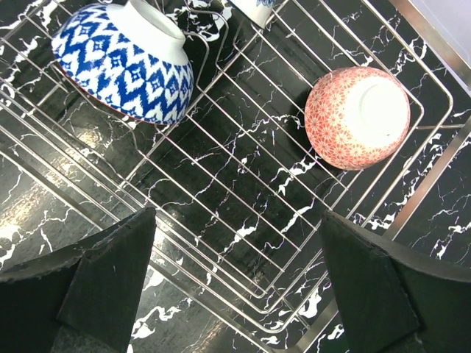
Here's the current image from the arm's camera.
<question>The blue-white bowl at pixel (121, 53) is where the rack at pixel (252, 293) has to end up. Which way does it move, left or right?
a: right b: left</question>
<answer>b</answer>
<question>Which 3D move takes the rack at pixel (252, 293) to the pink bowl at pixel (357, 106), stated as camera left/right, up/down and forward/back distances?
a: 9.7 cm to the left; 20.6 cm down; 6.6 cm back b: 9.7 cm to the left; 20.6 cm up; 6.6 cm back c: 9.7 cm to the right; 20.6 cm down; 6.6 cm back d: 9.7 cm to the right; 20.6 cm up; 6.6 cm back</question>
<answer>d</answer>
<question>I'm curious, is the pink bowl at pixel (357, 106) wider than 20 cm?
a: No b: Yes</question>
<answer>a</answer>
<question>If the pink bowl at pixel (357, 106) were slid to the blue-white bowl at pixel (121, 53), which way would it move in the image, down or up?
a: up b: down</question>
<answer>a</answer>
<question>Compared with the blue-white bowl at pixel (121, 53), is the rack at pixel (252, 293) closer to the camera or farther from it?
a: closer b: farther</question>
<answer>b</answer>
